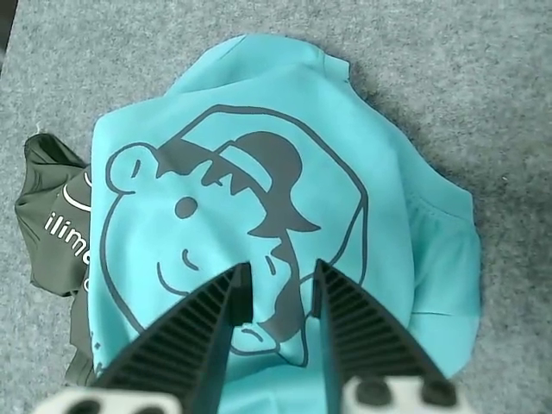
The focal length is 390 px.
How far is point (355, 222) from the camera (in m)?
0.193
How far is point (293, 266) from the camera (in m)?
0.177
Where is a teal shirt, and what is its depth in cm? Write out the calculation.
Position in the image: (261, 164)
Edge pixels: (90, 224), (473, 224)
Span in pixels = 473 - 90 = 383 px
True span ≈ 20.0 cm
Depth = focal length · true span / span in pixels = 390 · 20.0 / 383 = 20.4 cm
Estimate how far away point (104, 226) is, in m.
0.179
